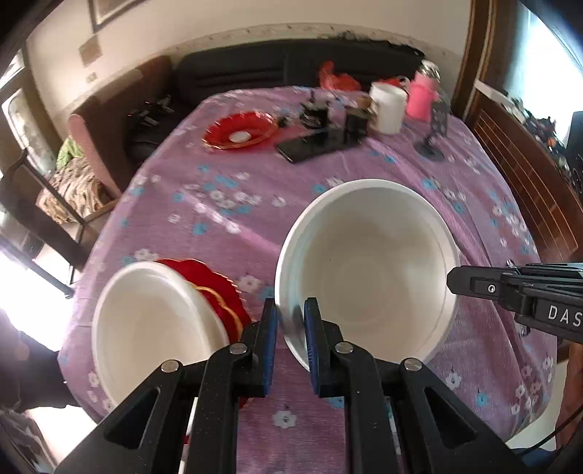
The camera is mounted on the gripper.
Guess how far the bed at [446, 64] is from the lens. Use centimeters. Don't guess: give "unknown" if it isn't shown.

unknown

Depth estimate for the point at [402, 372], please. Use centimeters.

6.4 centimetres

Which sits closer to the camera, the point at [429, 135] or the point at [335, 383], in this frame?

the point at [335, 383]

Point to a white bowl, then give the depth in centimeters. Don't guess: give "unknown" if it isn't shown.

[368, 270], 16.7 centimetres

